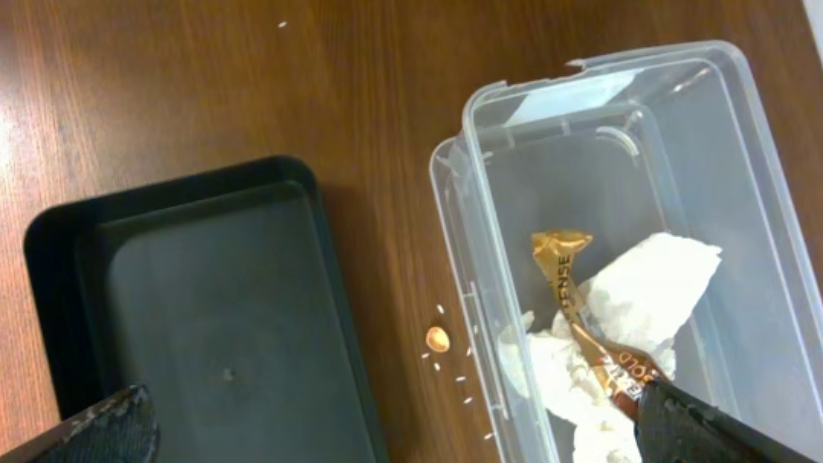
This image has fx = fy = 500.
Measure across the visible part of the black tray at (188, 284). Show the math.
True span: about 19.1 cm
Opposite edges: (57, 395), (352, 327)
Apparent span = sqrt((352 - 57)^2 + (395 - 327)^2) = 303 px
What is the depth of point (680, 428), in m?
0.08
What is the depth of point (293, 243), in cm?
36.4
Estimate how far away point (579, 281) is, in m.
0.39
